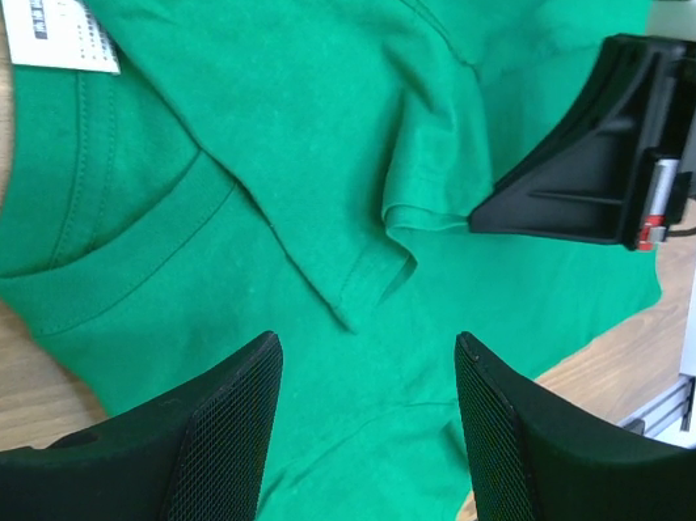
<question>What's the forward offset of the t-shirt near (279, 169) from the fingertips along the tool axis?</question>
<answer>around 8.9 centimetres</answer>
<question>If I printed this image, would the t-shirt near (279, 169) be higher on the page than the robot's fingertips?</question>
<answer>yes</answer>
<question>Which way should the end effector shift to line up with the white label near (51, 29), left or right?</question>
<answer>left</answer>
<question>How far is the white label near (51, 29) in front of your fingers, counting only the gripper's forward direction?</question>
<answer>around 6.7 centimetres</answer>
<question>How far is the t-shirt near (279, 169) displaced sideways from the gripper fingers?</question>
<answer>left: 3.8 centimetres</answer>
